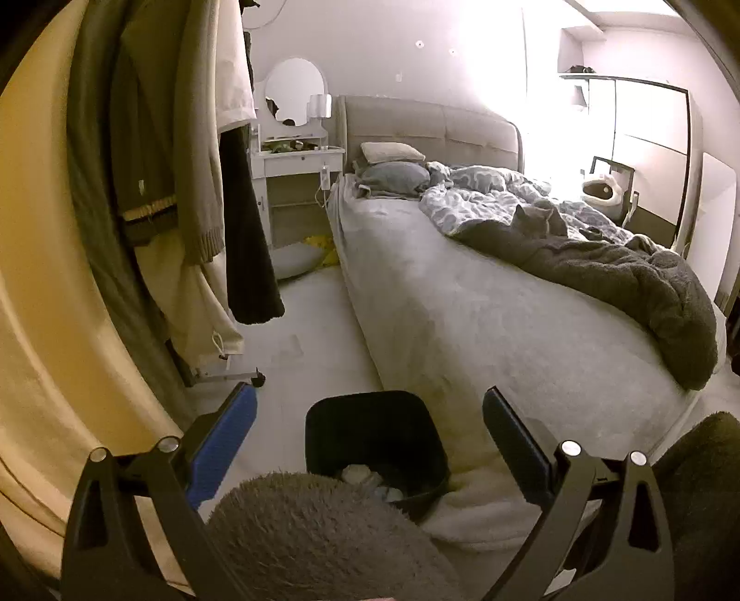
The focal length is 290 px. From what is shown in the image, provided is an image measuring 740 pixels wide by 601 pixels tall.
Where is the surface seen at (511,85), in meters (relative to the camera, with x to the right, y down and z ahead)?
(1.264, -1.949, 1.699)

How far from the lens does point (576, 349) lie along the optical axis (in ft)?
1.214

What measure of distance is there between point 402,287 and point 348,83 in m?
1.763

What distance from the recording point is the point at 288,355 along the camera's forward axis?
39.34 inches

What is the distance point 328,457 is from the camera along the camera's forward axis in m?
0.565

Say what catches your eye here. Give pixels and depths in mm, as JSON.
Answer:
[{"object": "bin", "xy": [374, 444], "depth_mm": 584}, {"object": "bed", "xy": [462, 323], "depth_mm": 458}]

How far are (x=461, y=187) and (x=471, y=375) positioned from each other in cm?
151.1

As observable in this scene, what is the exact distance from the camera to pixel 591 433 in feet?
0.781

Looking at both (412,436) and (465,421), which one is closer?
(465,421)

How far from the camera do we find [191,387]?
764mm

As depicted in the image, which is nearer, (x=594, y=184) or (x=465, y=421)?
(x=465, y=421)

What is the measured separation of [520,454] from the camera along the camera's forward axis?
7.7 cm

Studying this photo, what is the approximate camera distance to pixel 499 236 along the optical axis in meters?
0.655

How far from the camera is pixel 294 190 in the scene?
172.0 cm

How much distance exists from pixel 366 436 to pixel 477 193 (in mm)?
1268

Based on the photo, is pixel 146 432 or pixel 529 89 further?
pixel 529 89

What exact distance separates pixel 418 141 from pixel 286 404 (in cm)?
178.8

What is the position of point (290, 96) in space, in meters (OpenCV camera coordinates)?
(-0.526, -1.412, 1.482)
